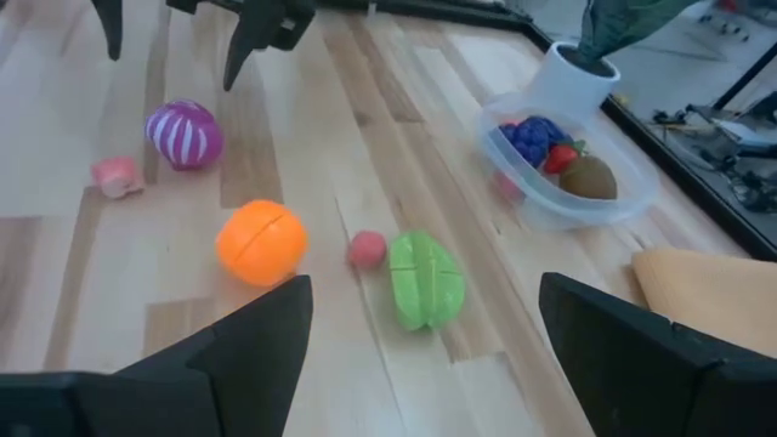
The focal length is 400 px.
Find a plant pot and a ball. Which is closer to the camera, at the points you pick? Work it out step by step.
Plant pot: at (567, 86), depth ≈ 48.5 cm
Ball: at (262, 236), depth ≈ 22.7 cm
Compare the depths: 22.7 < 48.5
Closer: ball
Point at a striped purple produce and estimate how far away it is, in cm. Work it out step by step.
Position in the image: (185, 134)
Edges: (161, 155), (211, 114)
Size in pixels = √((211 - 161)² + (155 - 114)²) = 65 px
Real size ≈ 4.6 cm
Distance from the camera = focal length × real size / size in pixels = 400 × 4.6 / 65 = 28.3 cm
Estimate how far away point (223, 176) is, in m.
0.31
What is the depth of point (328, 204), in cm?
32.1
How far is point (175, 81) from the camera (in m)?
0.38
